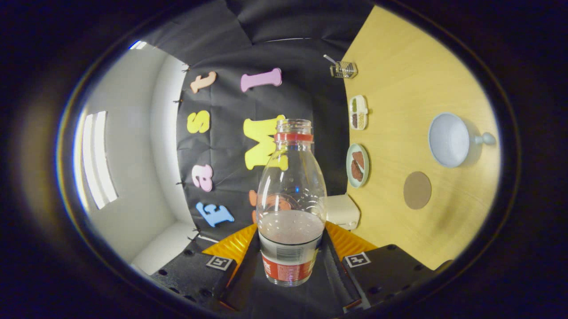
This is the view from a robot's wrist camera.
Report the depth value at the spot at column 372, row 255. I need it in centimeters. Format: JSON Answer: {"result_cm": 6.2}
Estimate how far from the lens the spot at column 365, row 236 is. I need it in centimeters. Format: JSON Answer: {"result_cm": 49.1}
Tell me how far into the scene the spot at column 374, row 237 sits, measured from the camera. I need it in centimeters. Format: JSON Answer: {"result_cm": 42.4}
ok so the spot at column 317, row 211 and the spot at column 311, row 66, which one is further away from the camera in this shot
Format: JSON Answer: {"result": "spot at column 311, row 66"}
